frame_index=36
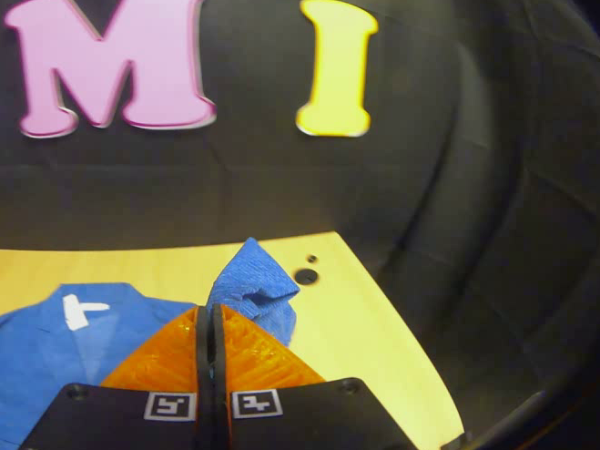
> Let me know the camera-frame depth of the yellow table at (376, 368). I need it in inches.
16.2 inches
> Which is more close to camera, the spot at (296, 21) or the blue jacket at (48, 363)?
the blue jacket at (48, 363)
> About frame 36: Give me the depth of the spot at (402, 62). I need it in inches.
20.0 inches
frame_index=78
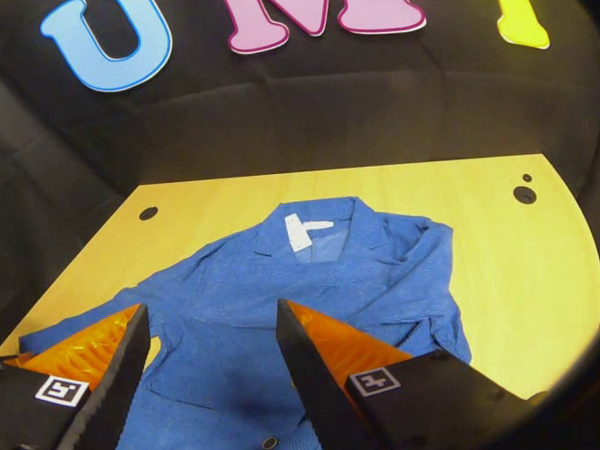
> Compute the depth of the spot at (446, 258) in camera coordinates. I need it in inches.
15.2 inches
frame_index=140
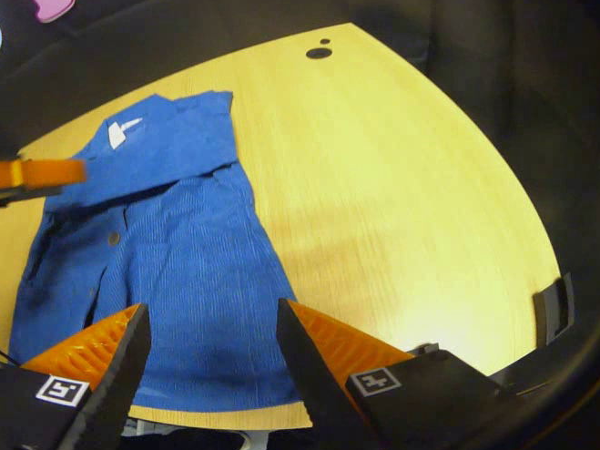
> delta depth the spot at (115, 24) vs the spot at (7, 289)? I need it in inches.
2.8 inches
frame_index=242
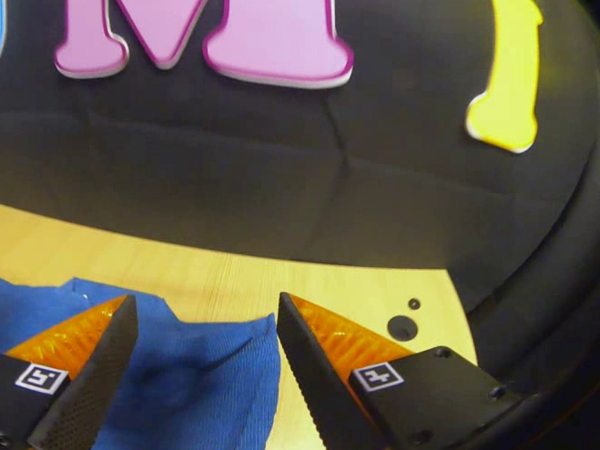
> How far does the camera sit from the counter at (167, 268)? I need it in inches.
16.3 inches
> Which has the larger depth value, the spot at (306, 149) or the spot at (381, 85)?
the spot at (306, 149)
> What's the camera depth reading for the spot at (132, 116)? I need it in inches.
11.4 inches
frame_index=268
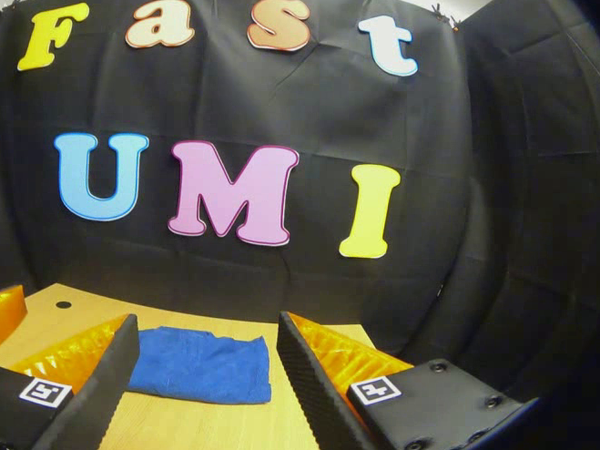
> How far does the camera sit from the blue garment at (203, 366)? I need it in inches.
23.4 inches
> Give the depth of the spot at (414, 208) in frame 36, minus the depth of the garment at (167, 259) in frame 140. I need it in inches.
20.5 inches
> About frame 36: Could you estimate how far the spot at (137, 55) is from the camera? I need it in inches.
12.5 inches
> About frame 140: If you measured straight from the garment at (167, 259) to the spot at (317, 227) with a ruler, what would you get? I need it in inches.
6.8 inches
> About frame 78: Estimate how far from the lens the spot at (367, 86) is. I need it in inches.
18.8 inches
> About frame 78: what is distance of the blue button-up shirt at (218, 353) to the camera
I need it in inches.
14.2 inches
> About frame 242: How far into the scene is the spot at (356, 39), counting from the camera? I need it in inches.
9.6 inches
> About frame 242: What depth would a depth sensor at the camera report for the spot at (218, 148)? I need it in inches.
13.0 inches
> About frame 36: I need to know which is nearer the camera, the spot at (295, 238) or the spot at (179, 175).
the spot at (179, 175)
